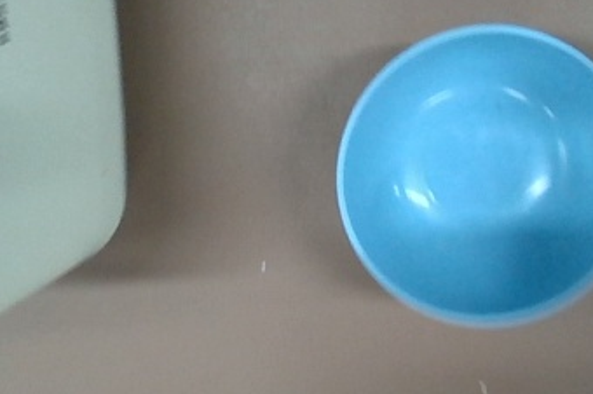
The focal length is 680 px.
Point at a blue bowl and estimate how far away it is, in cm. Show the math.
Location: (489, 176)
Edges: (490, 25), (490, 325)
Size in the image = 325 − 25 = 300 px
Actual size ≈ 13.5 cm
Distance = focal length × actual size ÷ size in the image = 680 × 13.5 ÷ 300 = 30.6 cm
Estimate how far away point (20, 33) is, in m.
0.23
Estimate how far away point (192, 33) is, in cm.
34.0
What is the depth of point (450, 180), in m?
0.34
